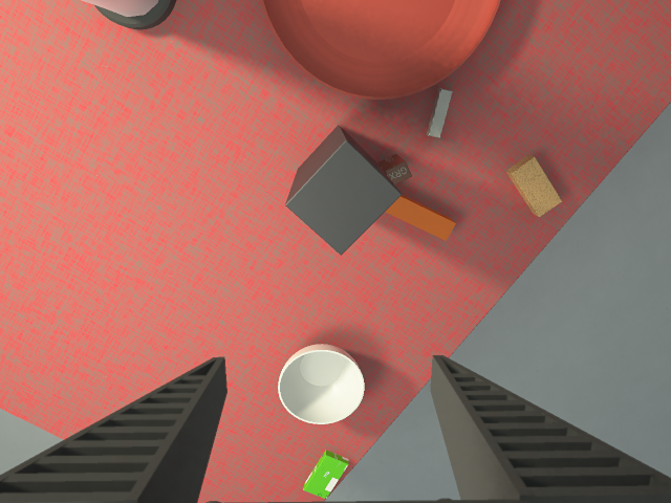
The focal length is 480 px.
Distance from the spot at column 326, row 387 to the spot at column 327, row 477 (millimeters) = 148
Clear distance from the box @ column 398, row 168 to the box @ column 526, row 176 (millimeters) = 124
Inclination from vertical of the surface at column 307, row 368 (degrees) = 90
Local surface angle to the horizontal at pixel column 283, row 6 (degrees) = 26
